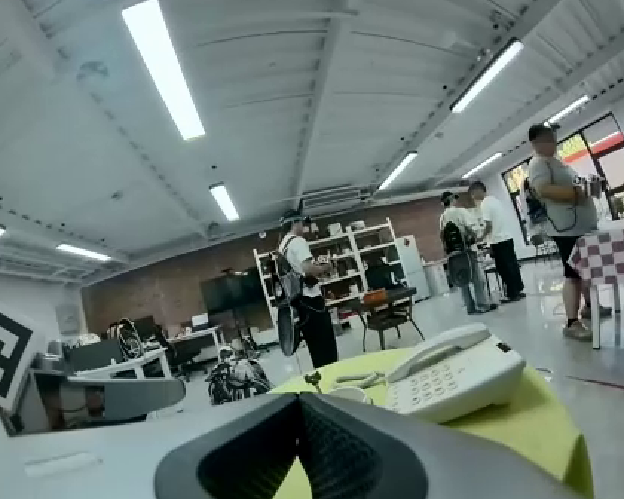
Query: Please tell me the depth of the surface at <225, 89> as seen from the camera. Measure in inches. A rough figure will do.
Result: It's 66 in away.
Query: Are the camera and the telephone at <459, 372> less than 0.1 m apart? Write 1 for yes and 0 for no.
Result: 0
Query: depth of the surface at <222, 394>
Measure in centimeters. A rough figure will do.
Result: I'd estimate 150 cm.
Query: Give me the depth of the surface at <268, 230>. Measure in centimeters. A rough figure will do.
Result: Close to 436 cm.
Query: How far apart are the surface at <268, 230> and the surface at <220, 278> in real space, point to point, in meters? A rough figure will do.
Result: Best guess: 1.30 m.
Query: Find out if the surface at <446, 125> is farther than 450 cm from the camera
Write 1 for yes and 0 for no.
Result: 0
